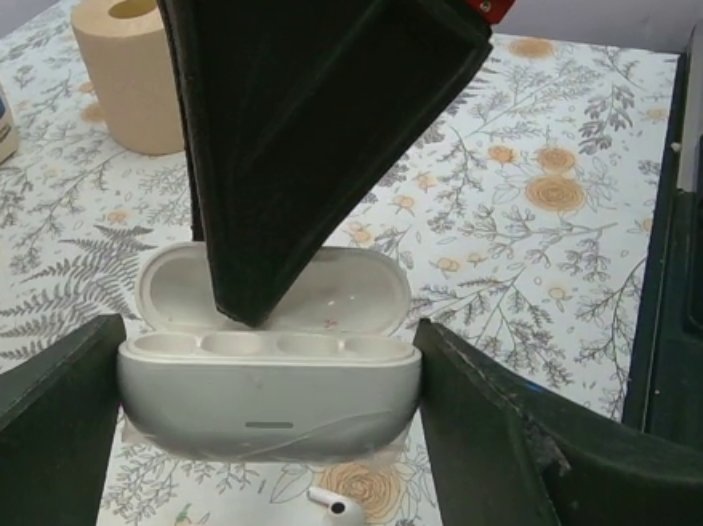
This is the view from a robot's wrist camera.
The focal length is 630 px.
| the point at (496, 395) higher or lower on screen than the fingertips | Lower. |
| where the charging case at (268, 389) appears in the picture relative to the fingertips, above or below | Below. |
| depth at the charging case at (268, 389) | 12.8cm. |
